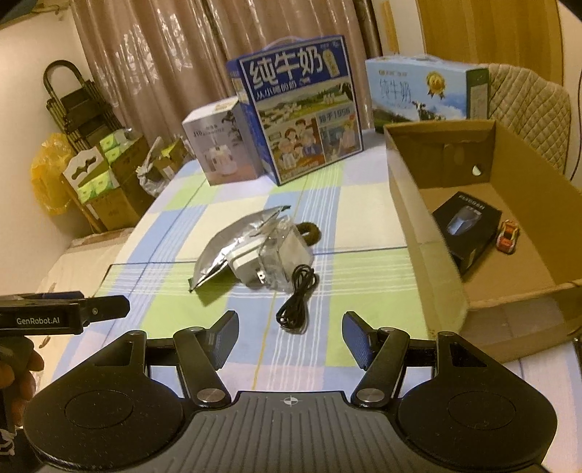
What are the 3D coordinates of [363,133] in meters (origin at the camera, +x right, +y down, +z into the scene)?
(0.200, -0.321, 0.670)

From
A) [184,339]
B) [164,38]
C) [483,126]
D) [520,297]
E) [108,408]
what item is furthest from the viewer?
[164,38]

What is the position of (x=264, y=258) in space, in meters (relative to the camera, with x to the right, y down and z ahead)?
(-0.032, 0.008, 0.345)

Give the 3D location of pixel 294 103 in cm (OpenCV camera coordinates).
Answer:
(0.8, -28.7, 47.0)

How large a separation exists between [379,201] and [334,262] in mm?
158

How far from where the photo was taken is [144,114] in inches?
60.74

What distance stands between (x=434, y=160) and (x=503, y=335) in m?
0.334

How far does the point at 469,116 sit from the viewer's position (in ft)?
1.313

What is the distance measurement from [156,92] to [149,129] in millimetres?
298

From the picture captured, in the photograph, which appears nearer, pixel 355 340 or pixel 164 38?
pixel 355 340

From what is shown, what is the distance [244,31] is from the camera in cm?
114.6

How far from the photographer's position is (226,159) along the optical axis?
592mm

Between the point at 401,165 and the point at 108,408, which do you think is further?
the point at 401,165

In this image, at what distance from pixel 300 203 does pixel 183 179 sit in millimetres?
427

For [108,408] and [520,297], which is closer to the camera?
[108,408]

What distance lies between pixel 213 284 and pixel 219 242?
0.067 metres

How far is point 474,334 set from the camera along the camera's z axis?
164 millimetres

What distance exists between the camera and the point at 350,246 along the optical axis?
398mm

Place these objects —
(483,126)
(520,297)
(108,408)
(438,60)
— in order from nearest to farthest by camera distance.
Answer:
1. (108,408)
2. (520,297)
3. (483,126)
4. (438,60)

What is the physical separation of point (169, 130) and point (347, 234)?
171.9 centimetres

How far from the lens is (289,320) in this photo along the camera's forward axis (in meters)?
0.312

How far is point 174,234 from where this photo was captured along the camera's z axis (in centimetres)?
54.9

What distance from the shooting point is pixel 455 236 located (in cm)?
29.3
